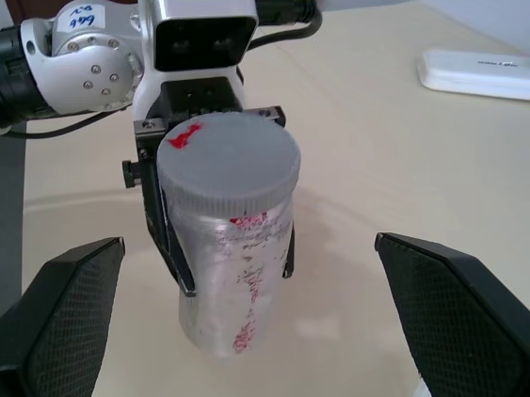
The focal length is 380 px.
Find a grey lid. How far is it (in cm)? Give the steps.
Pixel: (235, 168)
Edge pixels: (157, 165), (299, 165)
Size in pixels = 299 - 157 = 142 px
Real size: about 4.9 cm
Depth = focal length * real size / size in pixels = 380 * 4.9 / 142 = 13.1 cm
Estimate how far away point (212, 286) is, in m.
0.149
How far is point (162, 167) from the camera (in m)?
0.129
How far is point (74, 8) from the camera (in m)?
0.224
